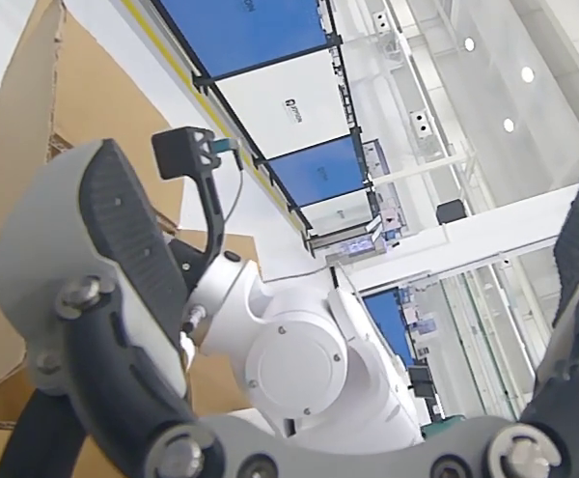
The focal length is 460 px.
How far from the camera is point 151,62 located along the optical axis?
277.0 cm

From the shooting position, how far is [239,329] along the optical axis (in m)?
0.37

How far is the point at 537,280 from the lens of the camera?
21.883ft

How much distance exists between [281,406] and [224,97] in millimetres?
3587

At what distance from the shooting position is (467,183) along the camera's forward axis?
7.27m

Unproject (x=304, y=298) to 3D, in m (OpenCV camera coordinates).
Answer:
(0.013, 0.047, 0.382)

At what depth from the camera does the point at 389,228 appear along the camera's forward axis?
22.064 feet

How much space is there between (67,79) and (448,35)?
820.0cm

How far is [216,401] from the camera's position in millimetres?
601

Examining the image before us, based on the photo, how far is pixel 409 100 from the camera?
23.535ft

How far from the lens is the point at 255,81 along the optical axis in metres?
3.58

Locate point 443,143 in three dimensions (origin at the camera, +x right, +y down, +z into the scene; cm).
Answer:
(251.5, -153.5, 721.0)

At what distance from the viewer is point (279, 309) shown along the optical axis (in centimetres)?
37.4

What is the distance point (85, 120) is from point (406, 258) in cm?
602.7

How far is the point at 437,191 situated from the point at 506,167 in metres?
1.17

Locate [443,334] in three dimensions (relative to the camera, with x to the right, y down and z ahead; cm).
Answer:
(236.8, 147.2, 719.8)
